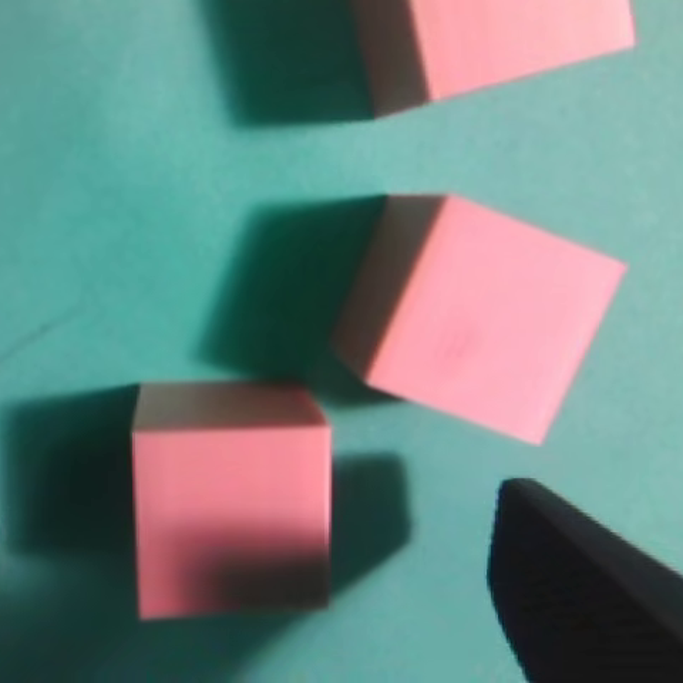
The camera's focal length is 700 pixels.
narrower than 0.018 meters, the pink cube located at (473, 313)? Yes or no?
no
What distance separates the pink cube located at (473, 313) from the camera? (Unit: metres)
0.105
